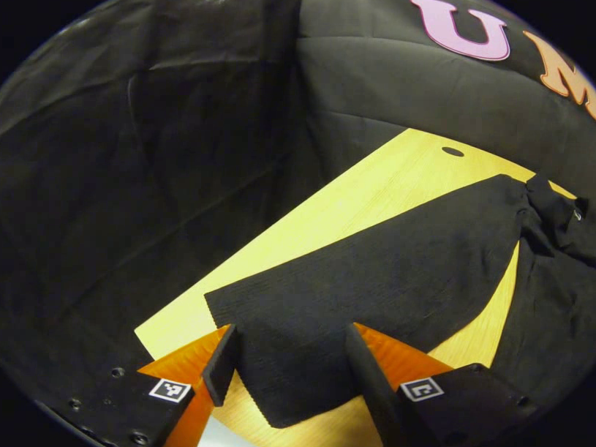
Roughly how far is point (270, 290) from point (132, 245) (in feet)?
1.243

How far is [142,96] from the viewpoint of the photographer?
11.39 inches

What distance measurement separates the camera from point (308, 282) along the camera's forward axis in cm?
16.2

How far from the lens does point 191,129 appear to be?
0.408 metres

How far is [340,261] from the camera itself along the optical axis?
0.178 meters

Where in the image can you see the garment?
(565,295)

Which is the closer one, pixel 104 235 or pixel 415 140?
pixel 104 235

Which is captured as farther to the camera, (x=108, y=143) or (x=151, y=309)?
(x=151, y=309)

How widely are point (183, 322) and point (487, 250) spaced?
283 mm

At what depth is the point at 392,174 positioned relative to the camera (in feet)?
0.990

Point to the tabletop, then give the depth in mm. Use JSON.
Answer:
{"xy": [338, 208], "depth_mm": 236}

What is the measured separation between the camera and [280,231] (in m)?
0.207

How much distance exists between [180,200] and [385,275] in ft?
1.431

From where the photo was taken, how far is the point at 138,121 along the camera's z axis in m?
0.308

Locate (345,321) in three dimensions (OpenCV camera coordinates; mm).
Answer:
(31, 72, 136)

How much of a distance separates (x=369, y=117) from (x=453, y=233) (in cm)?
57.1

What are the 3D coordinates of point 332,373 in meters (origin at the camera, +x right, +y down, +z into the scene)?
(0.021, 0.099, 0.108)

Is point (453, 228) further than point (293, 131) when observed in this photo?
No

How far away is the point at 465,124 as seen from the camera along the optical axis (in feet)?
1.514
